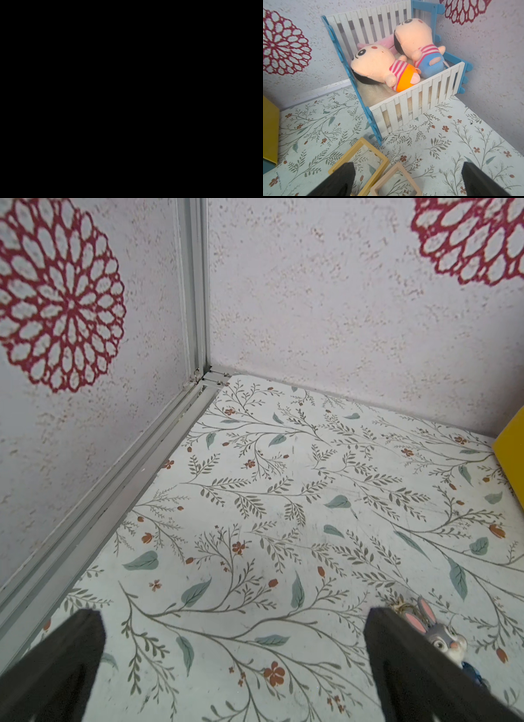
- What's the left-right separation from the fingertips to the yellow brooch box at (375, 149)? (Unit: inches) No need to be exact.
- The side offset from the fingertips to the yellow brooch box at (375, 149) works out to 3 inches to the left.
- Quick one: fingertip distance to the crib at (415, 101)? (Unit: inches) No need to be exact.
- From the end effector fingertips to the crib at (415, 101) it is 8 inches.
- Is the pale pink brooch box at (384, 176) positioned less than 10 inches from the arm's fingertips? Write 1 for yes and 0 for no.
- 1
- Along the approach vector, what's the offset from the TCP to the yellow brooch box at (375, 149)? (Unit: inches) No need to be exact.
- The axial distance from the jaws to the yellow brooch box at (375, 149) is 5 inches.
